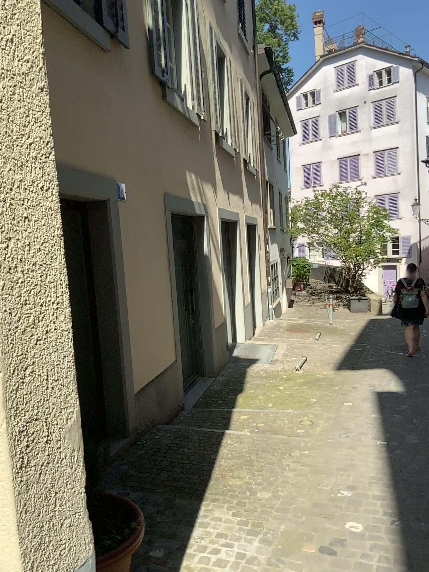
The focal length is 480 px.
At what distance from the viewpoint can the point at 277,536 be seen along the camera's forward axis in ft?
8.84

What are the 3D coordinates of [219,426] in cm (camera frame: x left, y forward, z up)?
(-4, 475, -142)

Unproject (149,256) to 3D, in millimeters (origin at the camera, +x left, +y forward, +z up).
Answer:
(677, 4910, 282)

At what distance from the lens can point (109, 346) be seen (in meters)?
4.06

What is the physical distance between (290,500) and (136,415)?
1674mm

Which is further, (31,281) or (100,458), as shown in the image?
(100,458)

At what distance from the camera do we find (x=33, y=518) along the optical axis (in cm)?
118

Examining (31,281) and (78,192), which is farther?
(78,192)

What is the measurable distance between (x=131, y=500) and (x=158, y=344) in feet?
6.58

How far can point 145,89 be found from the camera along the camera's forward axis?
497 centimetres

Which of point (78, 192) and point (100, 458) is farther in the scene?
point (78, 192)

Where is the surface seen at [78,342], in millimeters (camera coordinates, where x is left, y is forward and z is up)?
(1162, 4035, -488)

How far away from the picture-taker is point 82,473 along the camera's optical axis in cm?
137

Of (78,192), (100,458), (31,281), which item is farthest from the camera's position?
(78,192)

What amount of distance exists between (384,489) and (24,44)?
10.9 ft

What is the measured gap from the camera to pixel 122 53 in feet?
14.4

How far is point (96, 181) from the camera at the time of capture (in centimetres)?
374

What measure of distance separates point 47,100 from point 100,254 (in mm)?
2783

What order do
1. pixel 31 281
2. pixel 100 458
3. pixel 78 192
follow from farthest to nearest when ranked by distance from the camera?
pixel 78 192
pixel 100 458
pixel 31 281

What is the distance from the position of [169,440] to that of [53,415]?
3.28 metres

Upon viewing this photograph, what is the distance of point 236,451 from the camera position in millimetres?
4066

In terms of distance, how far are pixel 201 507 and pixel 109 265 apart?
2.01 m

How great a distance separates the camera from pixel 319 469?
3.67 metres
